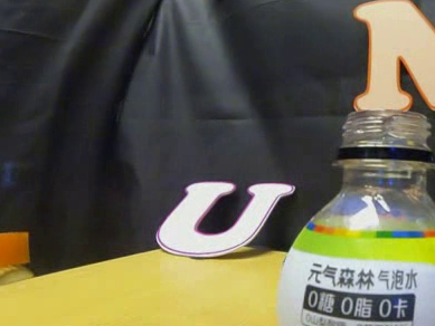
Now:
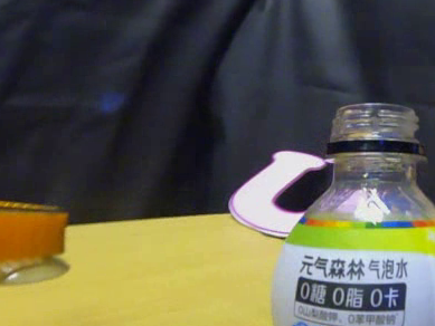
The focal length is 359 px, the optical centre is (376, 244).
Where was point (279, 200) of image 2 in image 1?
[200, 227]
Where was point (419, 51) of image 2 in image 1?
[297, 69]
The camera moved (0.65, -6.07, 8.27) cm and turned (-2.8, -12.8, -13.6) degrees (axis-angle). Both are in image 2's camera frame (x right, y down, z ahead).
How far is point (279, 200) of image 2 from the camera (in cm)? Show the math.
Match in image 1: (200, 227)
Lens distortion: too large to triangulate
Depth ≈ 80.6 cm
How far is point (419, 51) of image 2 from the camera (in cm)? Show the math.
Match in image 1: (297, 69)
Lens distortion: too large to triangulate
Depth ≈ 65.6 cm
